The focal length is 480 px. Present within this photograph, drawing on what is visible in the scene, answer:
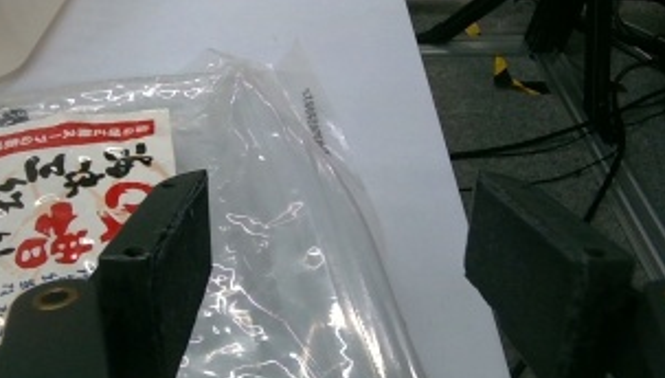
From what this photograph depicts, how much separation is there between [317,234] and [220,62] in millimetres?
124

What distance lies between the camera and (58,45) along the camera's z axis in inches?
10.41

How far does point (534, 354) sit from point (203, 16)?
10.65 inches

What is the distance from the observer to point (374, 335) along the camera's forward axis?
16.1 centimetres

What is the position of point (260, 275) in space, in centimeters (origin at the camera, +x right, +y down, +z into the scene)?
(-2.7, 3.2, 17.6)

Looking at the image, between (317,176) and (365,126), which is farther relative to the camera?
(365,126)

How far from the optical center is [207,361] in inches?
6.13

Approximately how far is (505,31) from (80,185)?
4.430 ft

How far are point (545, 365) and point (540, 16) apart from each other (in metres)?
1.324

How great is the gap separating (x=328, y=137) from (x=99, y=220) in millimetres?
107

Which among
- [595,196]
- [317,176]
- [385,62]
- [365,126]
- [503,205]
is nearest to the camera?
[503,205]

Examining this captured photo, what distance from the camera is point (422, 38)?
128.5 cm

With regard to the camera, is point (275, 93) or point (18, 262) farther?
point (275, 93)

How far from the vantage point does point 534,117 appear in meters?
1.161

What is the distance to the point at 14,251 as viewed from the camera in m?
0.157

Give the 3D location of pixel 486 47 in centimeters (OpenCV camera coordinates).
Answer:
(40.5, -37.7, 128.1)

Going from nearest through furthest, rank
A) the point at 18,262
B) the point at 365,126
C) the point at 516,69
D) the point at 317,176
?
the point at 18,262 < the point at 317,176 < the point at 365,126 < the point at 516,69

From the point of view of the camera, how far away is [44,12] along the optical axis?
0.849 feet

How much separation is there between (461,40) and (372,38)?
1.119m

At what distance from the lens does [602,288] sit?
0.070m

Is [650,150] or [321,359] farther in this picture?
[650,150]

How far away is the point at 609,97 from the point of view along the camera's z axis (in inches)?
43.84

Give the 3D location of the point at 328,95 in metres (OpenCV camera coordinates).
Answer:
(-0.003, -0.048, 0.243)
